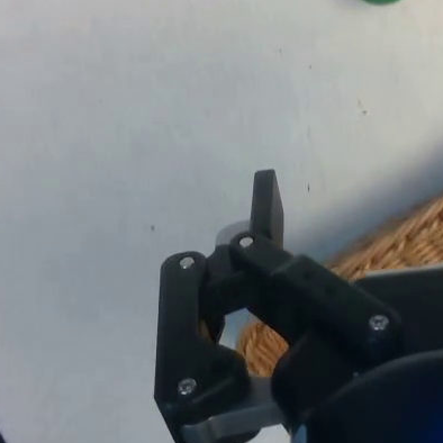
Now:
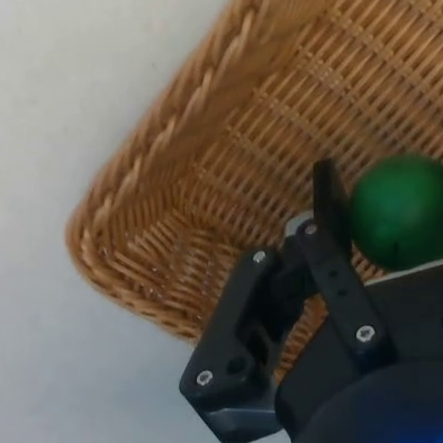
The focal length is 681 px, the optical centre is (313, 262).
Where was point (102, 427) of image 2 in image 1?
out of view
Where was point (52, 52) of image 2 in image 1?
[240, 211]
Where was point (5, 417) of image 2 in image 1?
[78, 432]
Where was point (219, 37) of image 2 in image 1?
[384, 249]
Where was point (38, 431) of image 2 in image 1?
out of view
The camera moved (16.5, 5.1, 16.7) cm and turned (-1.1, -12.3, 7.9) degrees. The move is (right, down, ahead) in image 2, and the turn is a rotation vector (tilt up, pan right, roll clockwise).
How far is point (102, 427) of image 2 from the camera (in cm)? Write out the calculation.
Same point in image 1: out of view, so can't triangulate
Estimated depth ≈ 48.6 cm
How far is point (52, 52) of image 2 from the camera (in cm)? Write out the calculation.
Same point in image 1: (240, 211)
Lens distortion: small
Without the rotation = (240, 211) rotated by (1.1, 12.3, -7.9) degrees = (379, 198)
Parallax in x = 379 − 52 = 327 px
Pixels from centre = 379 − 313 = 66 px
Depth = (focal length × move right − pixels from centre × move ahead) ÷ parallax = (681 × 16.5 − 66 × 16.7) ÷ 327 = (11236.5 − 1102.2) ÷ 327 = 10134.3 ÷ 327 = 31.0 cm
